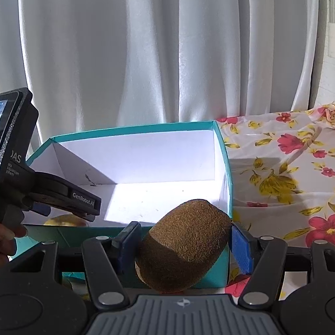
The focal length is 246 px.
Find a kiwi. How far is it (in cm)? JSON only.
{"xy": [183, 246], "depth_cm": 11.6}
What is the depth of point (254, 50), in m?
0.510
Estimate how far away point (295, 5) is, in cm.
47.2
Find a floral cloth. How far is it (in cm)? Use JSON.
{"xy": [328, 197], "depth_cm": 34.8}
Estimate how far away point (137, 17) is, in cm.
43.5
